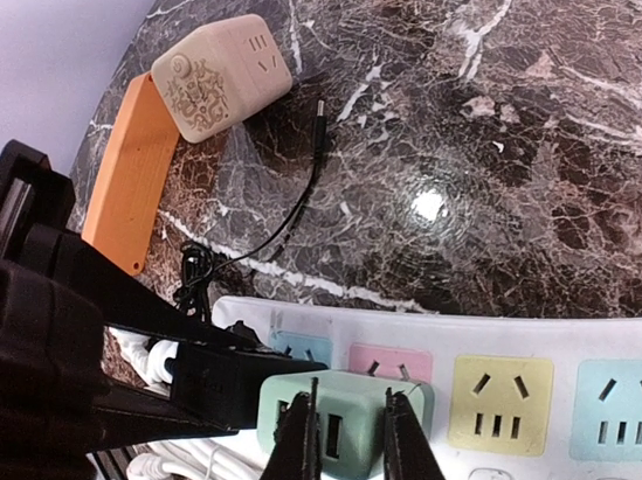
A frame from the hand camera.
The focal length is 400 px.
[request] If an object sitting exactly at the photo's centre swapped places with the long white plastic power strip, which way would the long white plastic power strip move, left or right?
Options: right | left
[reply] left
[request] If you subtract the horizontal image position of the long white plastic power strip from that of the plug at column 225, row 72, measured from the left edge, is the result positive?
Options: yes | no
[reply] no
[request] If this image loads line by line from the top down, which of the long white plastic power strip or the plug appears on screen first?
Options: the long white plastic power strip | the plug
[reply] the plug
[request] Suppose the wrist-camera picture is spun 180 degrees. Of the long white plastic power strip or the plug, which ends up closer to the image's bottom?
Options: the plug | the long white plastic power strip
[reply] the plug
